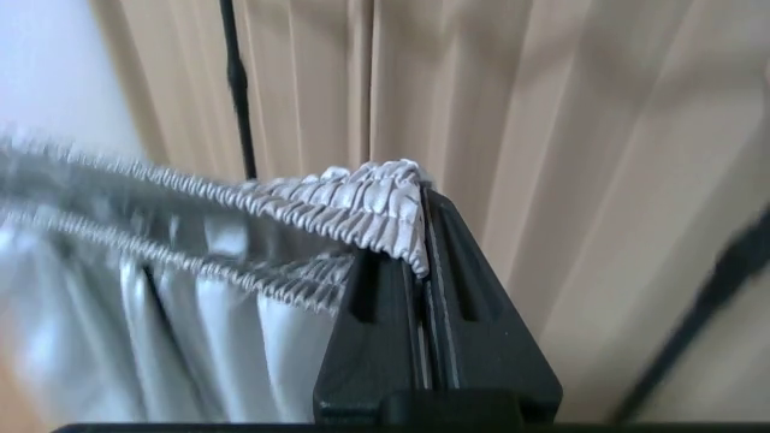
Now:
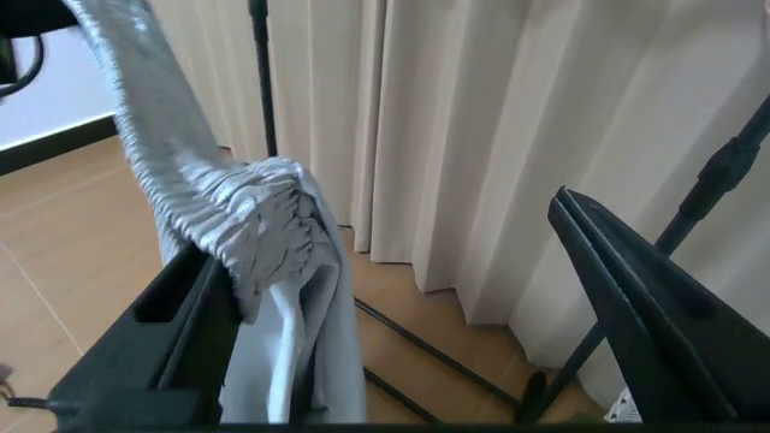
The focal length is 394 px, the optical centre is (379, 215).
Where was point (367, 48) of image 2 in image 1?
[355, 113]
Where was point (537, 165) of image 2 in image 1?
[536, 228]
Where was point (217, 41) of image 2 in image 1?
[207, 108]
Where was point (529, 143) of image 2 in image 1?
[527, 205]
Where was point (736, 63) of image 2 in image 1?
[738, 125]
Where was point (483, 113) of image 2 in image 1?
[475, 176]
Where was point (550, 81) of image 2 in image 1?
[543, 143]
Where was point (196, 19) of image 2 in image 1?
[187, 88]
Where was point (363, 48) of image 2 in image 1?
[351, 113]
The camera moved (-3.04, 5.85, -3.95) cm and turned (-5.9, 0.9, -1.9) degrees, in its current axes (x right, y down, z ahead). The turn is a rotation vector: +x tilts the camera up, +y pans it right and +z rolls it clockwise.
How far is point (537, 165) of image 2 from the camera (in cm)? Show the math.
In image 1: (536, 228)
Lens distortion: small
Without the rotation = (536, 228) rotated by (5.9, -0.9, 1.9) degrees = (529, 193)
Disparity in y = 193 - 165 = 28 px
Pixels from centre = 193 - 215 = -22 px
Depth = (focal length * move down - pixels from centre * move ahead) / disparity = (394 * 5.85 - (-22) * (-3.95)) / 28 = (2304.9 - 86.9) / 28 = 2218 / 28 = 79.2 cm
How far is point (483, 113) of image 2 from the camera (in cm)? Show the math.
In image 1: (475, 176)
Lens distortion: small
Without the rotation = (475, 176) rotated by (5.9, -0.9, 1.9) degrees = (472, 138)
Disparity in y = 138 - 113 = 25 px
Pixels from centre = 138 - 215 = -77 px
Depth = (focal length * move down - pixels from centre * move ahead) / disparity = (394 * 5.85 - (-77) * (-3.95)) / 25 = (2304.9 - 304.15) / 25 = 2000.75 / 25 = 80.0 cm
